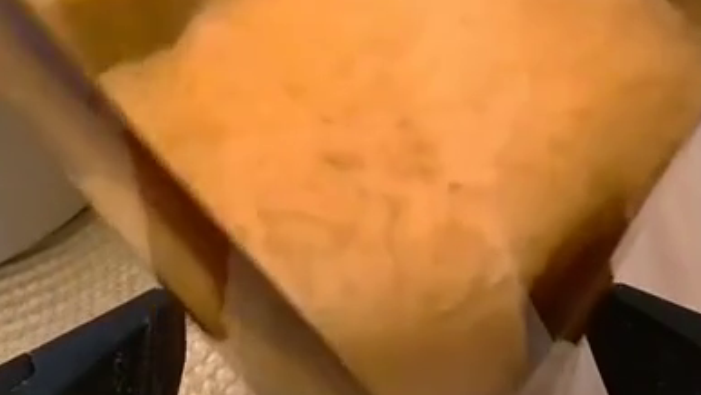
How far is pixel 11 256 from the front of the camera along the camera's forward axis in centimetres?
16.3

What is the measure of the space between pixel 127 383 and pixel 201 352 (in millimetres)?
72

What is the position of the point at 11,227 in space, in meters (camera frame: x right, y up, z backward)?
(-0.083, -0.007, -0.142)

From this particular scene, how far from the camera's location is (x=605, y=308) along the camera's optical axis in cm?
10.0

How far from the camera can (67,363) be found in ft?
0.23

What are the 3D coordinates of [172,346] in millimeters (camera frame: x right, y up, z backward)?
(-29, -24, -95)

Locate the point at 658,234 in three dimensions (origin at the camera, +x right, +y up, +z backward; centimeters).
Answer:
(8.5, -1.0, -16.2)

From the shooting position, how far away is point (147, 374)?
0.09 meters

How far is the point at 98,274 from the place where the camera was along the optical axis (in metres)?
0.16

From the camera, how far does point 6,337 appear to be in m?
0.15

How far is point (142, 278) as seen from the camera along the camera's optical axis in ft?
0.53

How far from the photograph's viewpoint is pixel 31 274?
0.17 m

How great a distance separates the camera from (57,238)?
17.2 centimetres
